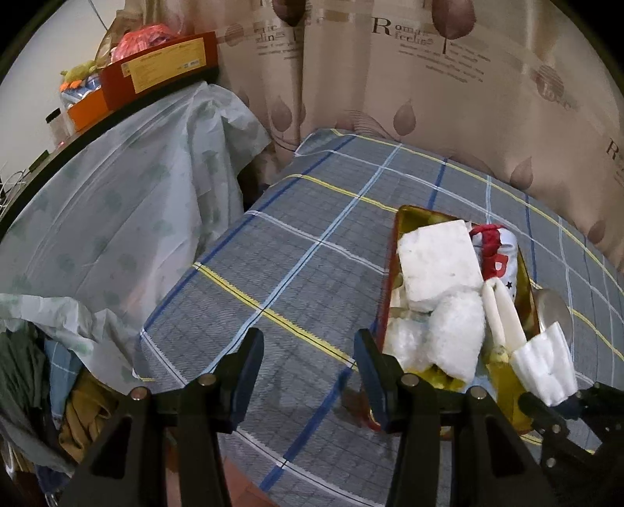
100 mm — is the point at (302, 203) closer than that to the camera? True or false? false
I want to know how far the point at (155, 379) is from the point at (247, 201). around 816 mm
the point at (379, 249) further than 200 mm from cam
True or false? true
